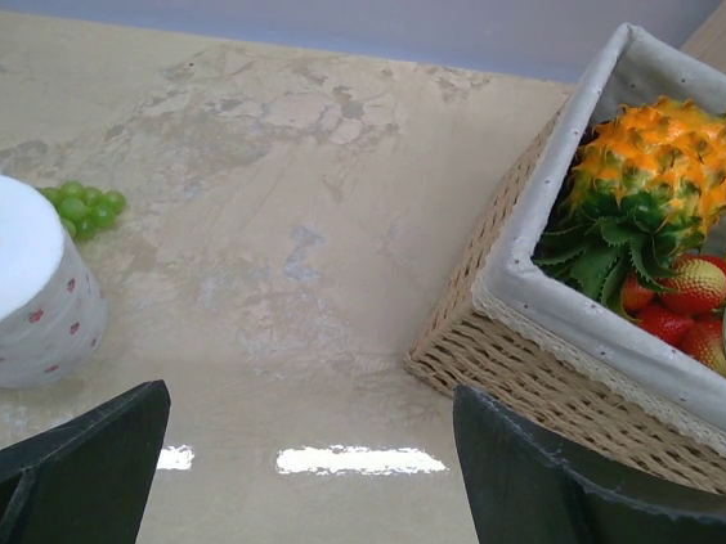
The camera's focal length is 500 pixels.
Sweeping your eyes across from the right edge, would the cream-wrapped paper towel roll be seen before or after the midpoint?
after
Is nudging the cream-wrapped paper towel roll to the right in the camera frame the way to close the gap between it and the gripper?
yes
